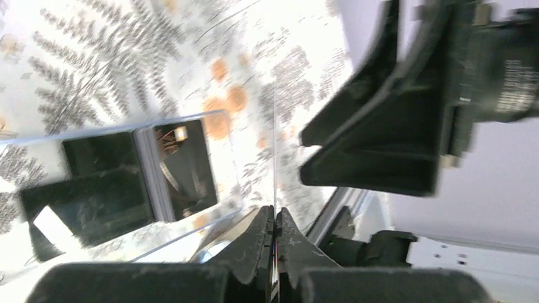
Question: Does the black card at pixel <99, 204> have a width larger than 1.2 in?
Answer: yep

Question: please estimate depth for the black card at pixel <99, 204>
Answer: approx. 9.8 in

